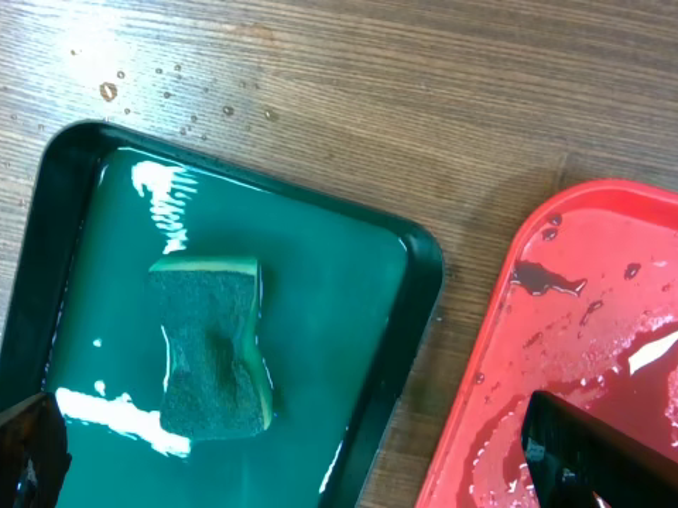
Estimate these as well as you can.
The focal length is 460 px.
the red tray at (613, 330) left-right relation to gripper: right
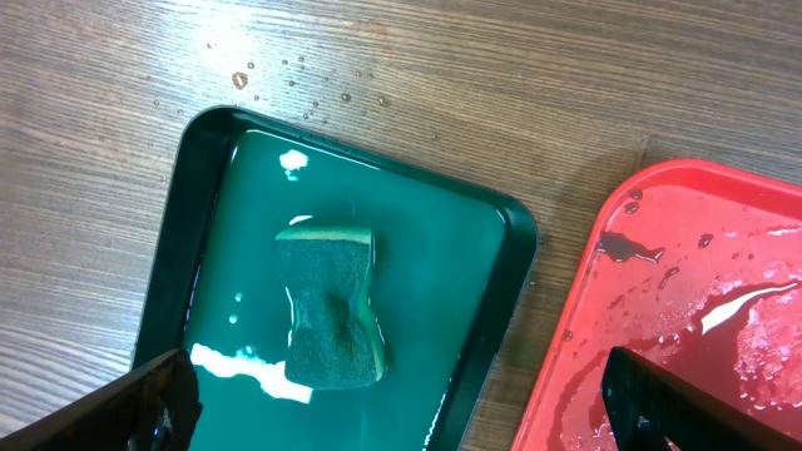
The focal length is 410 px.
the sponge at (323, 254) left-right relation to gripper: left
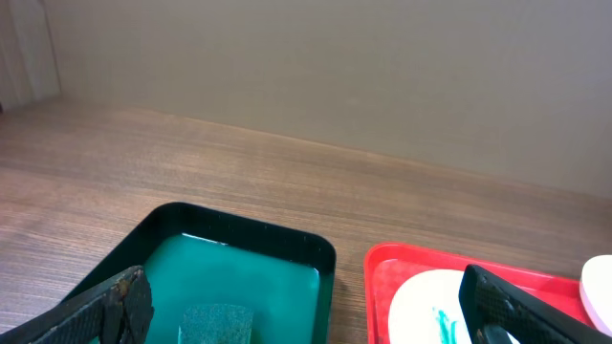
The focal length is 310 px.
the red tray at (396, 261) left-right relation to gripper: right
